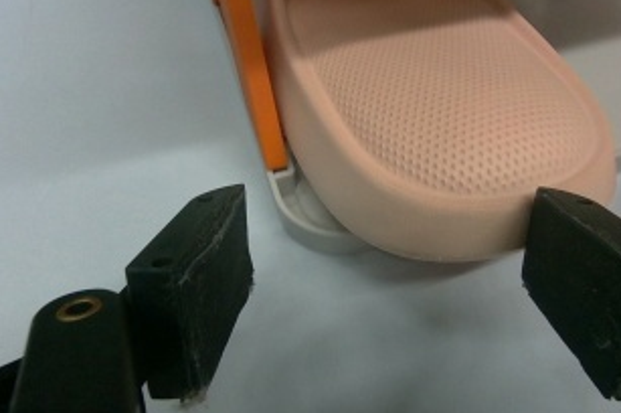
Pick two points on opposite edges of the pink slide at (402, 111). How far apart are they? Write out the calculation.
Actual size: about 9.0 cm
Edge pixels: (280, 111), (599, 111)
Apparent size = 599 - 280 = 319 px
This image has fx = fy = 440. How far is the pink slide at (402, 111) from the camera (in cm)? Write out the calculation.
Depth = focal length * actual size / apparent size = 440 * 9.0 / 319 = 12.4 cm
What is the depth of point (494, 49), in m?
0.140
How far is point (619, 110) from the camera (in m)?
0.173
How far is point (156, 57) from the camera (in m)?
0.198
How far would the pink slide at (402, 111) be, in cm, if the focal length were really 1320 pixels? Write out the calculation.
Depth = focal length * actual size / apparent size = 1320 * 9.0 / 319 = 37.2 cm
